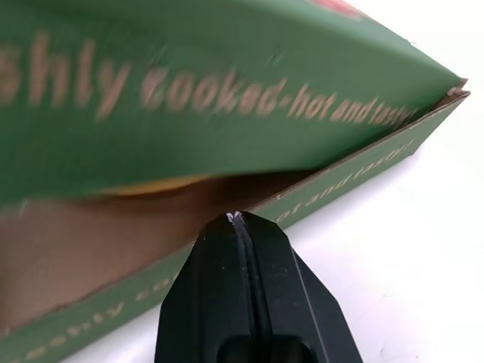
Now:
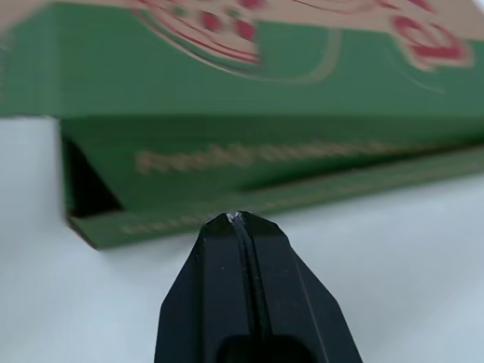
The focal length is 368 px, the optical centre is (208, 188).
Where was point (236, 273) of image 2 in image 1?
on the gripper
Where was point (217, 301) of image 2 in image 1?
on the gripper
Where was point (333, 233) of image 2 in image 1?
hidden
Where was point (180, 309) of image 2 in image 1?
on the gripper
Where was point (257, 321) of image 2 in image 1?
on the gripper
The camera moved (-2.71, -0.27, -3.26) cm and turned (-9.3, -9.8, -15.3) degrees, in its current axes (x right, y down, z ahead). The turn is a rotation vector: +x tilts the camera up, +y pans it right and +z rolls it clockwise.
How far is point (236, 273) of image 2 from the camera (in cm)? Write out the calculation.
Same point in image 1: it moves with the camera, so can't triangulate
Estimated depth ≈ 6.7 cm
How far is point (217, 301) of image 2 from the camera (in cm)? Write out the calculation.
Same point in image 1: it moves with the camera, so can't triangulate
Estimated depth ≈ 6.2 cm
